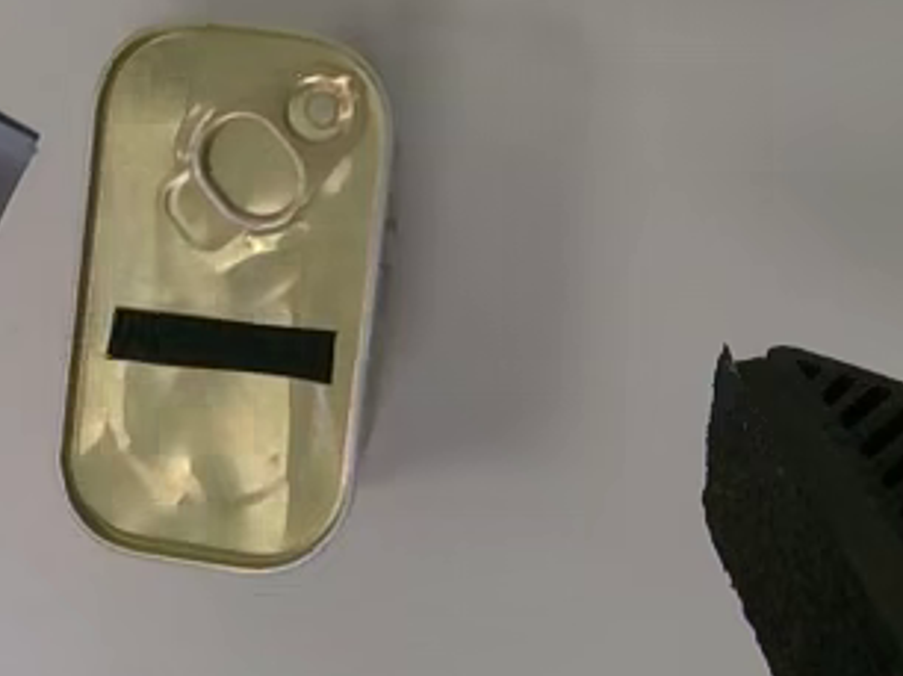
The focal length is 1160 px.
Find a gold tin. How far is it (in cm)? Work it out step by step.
Pixel: (240, 137)
Edge pixels: (201, 562), (254, 30)
Size in pixels = √((254 - 201)² + (562 - 30)²) = 535 px
Actual size ≈ 10.0 cm
Depth = focal length × actual size / size in pixels = 1160 × 10.0 / 535 = 21.7 cm
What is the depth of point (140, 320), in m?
0.217
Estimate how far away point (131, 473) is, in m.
0.217
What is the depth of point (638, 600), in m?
0.265
